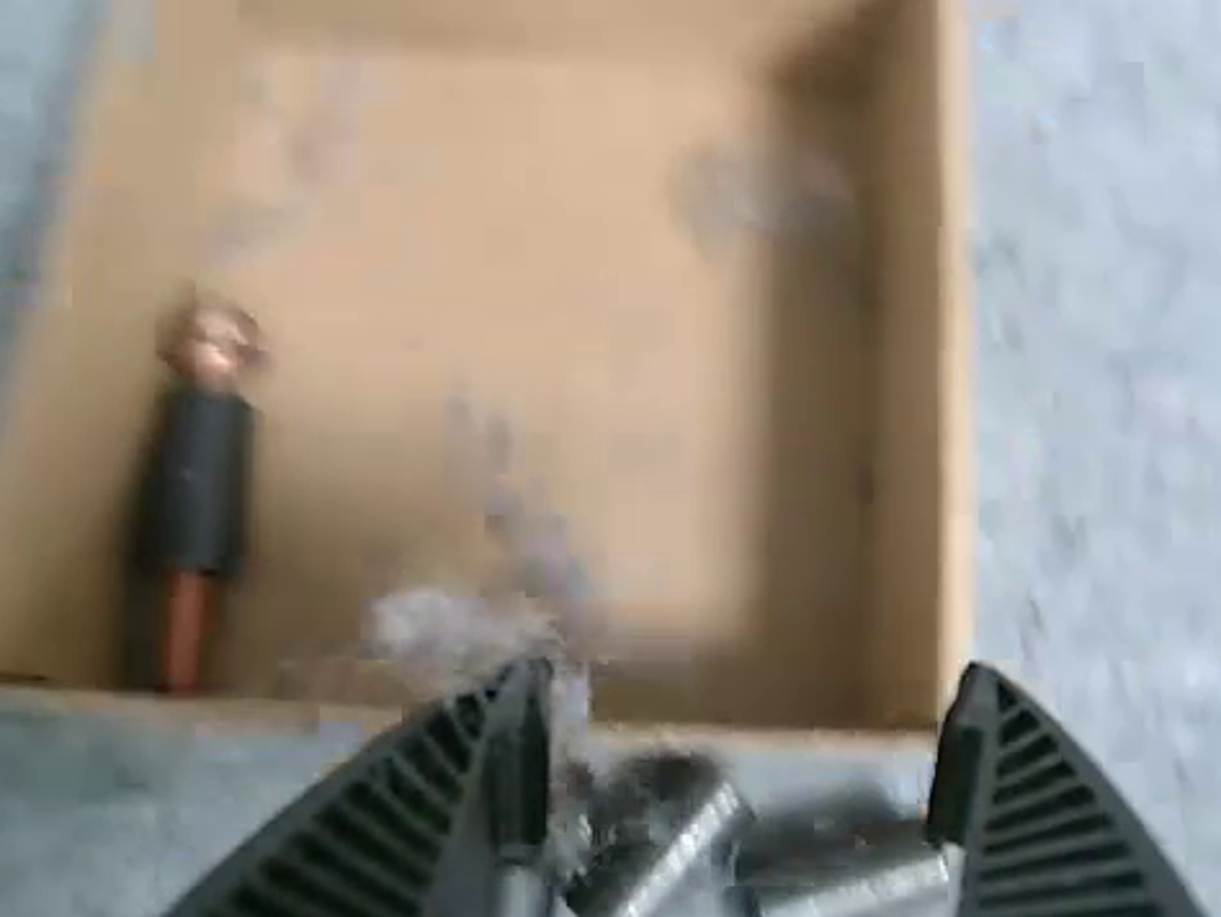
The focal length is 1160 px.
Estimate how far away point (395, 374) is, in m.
0.245
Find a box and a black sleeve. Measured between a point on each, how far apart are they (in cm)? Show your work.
Box: pixel (915, 320), depth ≈ 22.2 cm
Black sleeve: pixel (194, 488), depth ≈ 21.6 cm
Gap in the image plane ≈ 13.9 cm
Depth gap = 22.2 - 21.6 = 0.6 cm
Straight-line distance = sqrt(gap in the image plane^2 + depth gap^2) = sqrt(13.9^2 + 0.6^2) = 13.9 cm
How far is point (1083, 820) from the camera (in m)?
0.098
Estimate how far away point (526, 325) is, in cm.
25.1
